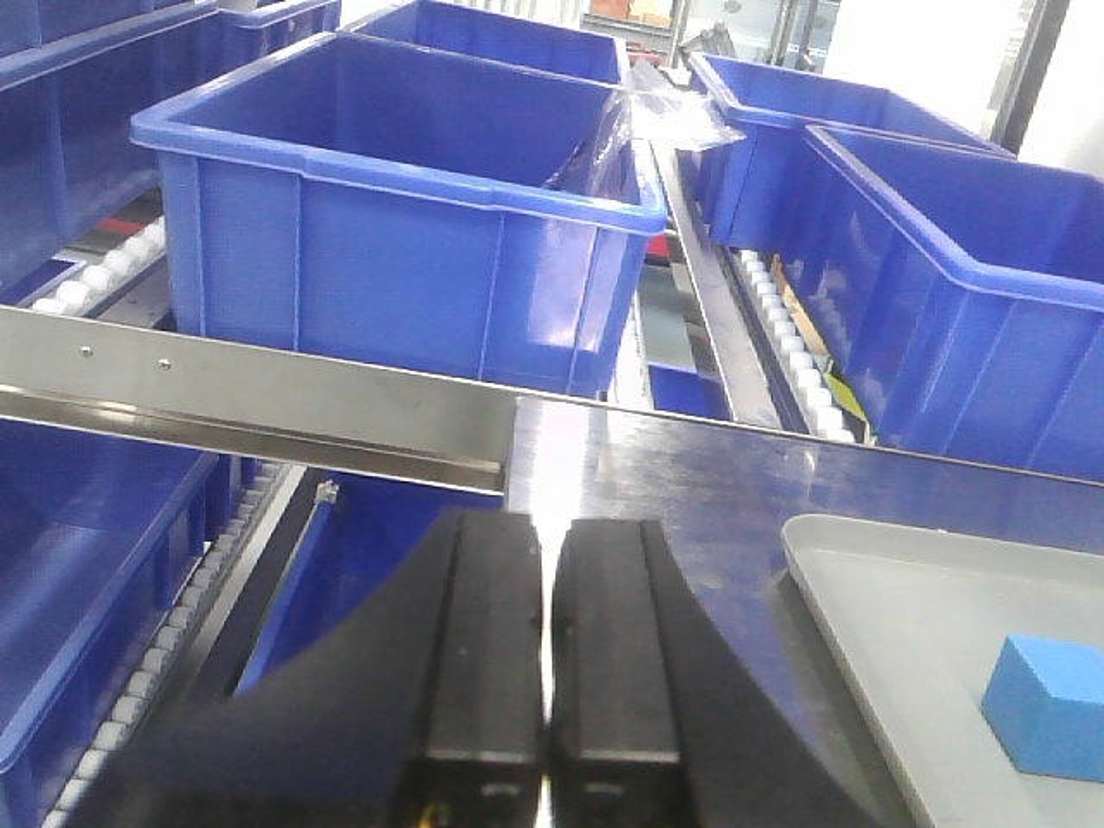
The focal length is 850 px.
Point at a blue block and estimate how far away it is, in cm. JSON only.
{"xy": [1047, 701], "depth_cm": 31.0}
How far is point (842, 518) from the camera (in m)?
0.46
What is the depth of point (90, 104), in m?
0.81
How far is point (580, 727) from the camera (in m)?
0.08
